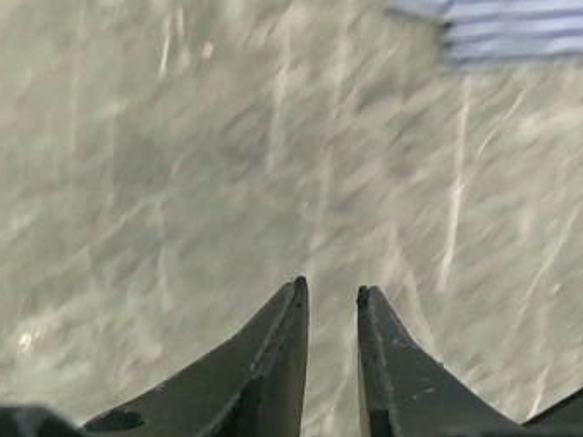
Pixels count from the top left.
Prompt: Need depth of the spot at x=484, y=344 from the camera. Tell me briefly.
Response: Its depth is about 378mm.

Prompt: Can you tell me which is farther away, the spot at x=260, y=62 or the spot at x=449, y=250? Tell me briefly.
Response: The spot at x=449, y=250, I'd say.

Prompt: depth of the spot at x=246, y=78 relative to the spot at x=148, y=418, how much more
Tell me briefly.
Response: About 229mm.

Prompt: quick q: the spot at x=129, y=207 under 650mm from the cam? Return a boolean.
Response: True

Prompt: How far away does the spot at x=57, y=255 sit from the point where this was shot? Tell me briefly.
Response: 286mm from the camera.

